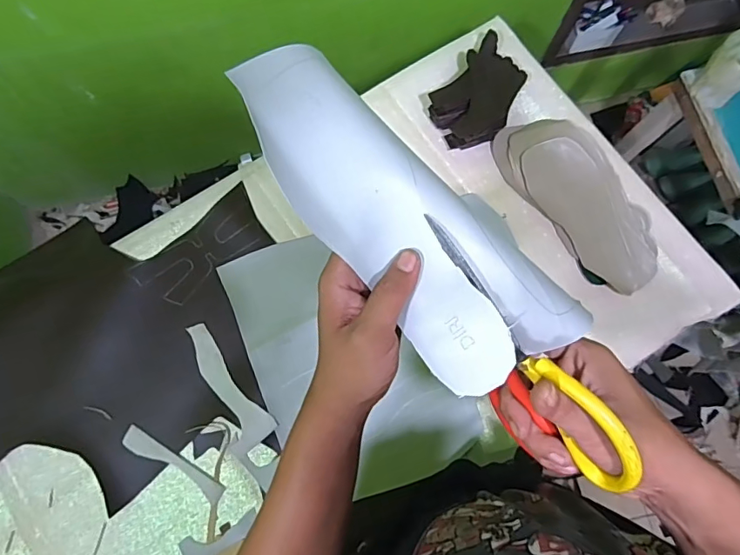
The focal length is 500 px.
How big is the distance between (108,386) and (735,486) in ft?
2.38

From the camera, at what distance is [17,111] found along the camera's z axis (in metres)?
1.11

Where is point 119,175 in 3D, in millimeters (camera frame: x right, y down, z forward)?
(-706, -289, 1407)

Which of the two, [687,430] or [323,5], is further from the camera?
[687,430]

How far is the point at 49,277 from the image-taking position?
756 mm

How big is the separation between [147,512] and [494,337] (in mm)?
600

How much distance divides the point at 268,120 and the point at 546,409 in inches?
9.53

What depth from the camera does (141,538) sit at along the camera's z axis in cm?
67.4

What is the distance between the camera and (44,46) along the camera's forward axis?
0.96 m

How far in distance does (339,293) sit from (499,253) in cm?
11.3

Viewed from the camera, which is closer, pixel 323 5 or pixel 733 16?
pixel 323 5

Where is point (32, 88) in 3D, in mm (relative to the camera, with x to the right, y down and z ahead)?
(-715, -401, 1057)

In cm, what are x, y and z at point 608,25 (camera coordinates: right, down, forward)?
(61.0, -64.3, 127.2)

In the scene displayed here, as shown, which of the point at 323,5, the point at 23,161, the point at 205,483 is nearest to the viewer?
the point at 205,483

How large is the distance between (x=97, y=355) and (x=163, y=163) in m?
0.83

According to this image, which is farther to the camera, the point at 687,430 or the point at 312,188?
the point at 687,430

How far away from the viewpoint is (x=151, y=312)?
2.422 ft

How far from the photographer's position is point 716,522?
12.26 inches

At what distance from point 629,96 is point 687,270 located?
109.9 cm

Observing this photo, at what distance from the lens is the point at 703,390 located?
55.59 inches

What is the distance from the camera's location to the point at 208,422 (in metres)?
0.71

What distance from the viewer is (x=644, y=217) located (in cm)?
75.2

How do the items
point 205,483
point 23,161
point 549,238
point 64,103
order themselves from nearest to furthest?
point 205,483 < point 549,238 < point 64,103 < point 23,161
